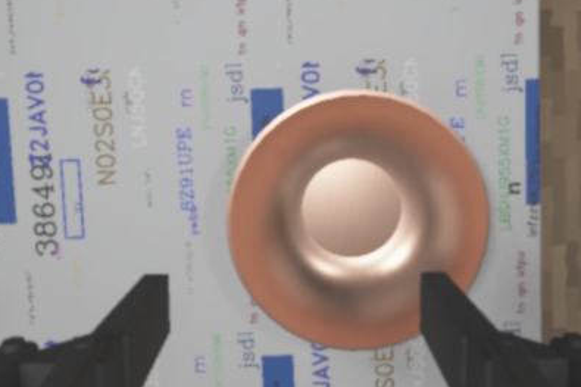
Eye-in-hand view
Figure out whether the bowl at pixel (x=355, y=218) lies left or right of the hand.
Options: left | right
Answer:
right
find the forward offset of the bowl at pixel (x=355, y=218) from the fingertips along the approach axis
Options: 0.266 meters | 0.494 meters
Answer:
0.266 meters
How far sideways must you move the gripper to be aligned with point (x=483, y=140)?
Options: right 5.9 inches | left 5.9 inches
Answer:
right 5.9 inches
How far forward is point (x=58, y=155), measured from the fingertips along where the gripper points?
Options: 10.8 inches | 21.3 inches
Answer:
10.8 inches
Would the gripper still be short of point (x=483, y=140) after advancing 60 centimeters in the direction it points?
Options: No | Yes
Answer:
No
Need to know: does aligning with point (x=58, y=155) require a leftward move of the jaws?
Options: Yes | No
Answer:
Yes
